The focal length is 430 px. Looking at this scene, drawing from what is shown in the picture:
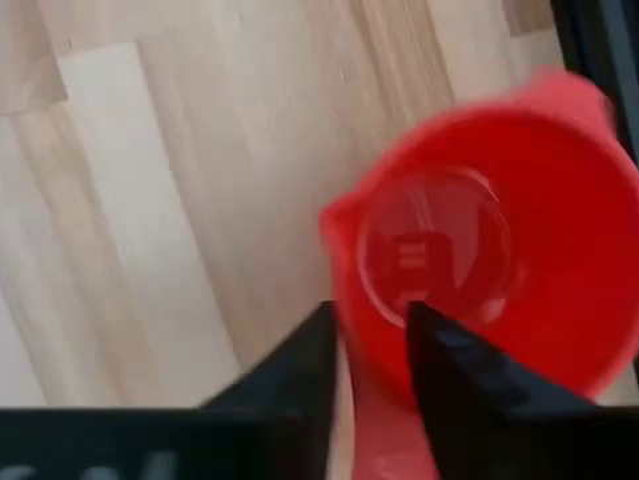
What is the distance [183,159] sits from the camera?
0.443 feet

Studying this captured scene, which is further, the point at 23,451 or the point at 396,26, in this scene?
the point at 396,26

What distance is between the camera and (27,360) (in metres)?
0.132

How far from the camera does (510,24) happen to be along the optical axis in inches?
5.68

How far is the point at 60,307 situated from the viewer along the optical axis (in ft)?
0.436

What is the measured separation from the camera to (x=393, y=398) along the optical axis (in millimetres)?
100

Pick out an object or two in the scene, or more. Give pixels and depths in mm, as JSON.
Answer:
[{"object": "red cup", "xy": [514, 254], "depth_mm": 127}]

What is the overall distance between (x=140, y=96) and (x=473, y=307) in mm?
120

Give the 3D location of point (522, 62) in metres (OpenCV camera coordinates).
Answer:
(0.070, -0.061, 0.145)

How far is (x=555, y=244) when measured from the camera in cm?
11.6

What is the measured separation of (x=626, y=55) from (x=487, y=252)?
0.267 ft

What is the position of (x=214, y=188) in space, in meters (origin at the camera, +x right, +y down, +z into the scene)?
(-0.033, -0.016, 0.136)

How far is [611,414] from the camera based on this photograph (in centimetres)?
3.9

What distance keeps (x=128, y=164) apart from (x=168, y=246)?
27 millimetres

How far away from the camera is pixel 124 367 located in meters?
0.135

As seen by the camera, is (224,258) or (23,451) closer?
(23,451)

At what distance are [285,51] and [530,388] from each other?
119mm

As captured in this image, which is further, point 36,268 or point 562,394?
point 36,268
